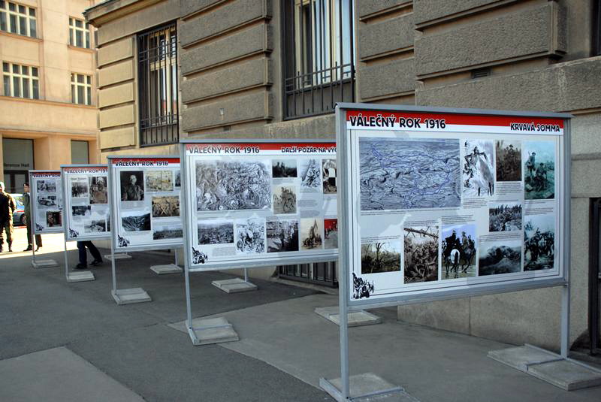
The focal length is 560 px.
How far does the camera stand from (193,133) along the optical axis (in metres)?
11.6

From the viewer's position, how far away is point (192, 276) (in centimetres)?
1041

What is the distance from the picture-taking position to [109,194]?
331 inches

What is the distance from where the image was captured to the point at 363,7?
7.55 m

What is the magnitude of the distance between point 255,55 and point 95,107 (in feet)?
97.8

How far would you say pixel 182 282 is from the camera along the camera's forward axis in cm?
975

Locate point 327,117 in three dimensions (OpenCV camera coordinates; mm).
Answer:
(407, -1238, 8250)

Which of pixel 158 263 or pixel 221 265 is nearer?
pixel 221 265

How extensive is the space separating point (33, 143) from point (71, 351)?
3248 cm

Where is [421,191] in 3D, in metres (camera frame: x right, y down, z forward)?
(0.95, -0.08, 4.39)

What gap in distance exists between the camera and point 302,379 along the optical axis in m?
4.80

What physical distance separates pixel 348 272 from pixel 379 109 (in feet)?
4.08

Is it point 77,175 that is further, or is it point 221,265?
point 77,175

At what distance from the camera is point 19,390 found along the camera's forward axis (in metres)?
4.64

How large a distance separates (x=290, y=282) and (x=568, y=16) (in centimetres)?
586

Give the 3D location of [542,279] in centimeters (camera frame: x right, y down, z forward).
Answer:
(214, 70, 493)

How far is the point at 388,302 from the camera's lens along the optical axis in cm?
426

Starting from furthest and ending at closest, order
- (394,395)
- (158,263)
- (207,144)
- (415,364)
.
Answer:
(158,263) > (207,144) > (415,364) > (394,395)

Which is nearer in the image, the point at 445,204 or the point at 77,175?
the point at 445,204

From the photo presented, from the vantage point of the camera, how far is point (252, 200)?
251 inches

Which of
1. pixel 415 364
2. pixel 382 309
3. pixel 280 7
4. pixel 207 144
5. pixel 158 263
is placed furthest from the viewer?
pixel 158 263

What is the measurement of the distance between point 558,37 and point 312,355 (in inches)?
153

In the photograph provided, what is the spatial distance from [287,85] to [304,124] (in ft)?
4.02
